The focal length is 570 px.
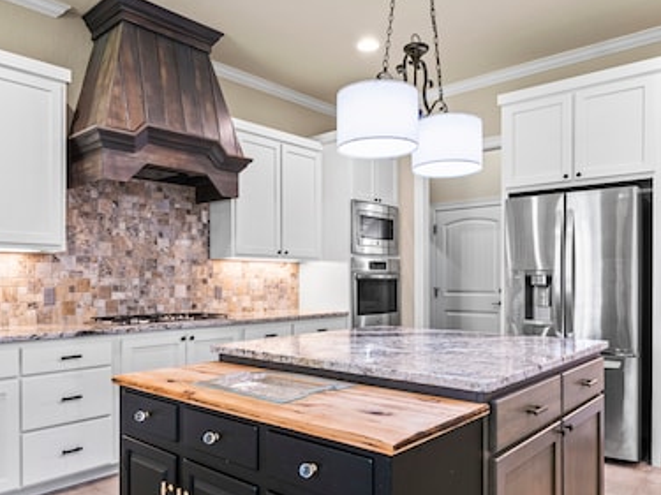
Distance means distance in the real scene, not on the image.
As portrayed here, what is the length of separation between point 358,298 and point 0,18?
321cm

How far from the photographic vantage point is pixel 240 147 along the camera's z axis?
4.22m

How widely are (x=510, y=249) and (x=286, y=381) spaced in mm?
2565

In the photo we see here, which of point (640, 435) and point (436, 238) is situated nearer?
point (640, 435)

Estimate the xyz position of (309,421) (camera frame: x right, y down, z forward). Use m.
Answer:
(-0.05, 0.44, 1.42)

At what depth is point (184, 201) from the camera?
4360 mm

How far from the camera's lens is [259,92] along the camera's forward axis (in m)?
5.08

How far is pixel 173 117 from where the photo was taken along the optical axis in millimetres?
3683

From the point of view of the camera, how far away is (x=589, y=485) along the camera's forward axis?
2345mm

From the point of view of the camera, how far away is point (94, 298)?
3.76m

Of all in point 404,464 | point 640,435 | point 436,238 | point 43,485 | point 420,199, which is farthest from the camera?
point 436,238

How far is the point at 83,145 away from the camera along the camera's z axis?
11.1ft

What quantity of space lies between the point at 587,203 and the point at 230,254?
2.54 meters

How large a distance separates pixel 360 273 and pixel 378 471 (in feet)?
11.9

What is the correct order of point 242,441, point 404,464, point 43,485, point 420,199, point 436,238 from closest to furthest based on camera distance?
1. point 404,464
2. point 242,441
3. point 43,485
4. point 420,199
5. point 436,238

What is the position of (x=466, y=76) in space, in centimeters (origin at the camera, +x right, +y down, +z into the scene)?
(117, -147, 498)

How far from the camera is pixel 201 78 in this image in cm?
400

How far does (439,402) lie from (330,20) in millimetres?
3087

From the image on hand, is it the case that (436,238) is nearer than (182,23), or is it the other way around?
(182,23)

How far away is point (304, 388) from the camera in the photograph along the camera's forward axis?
1.78 meters

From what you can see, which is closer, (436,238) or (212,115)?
(212,115)

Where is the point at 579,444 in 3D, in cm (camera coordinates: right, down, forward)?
(97, 77, 220)

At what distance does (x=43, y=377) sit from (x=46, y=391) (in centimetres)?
8
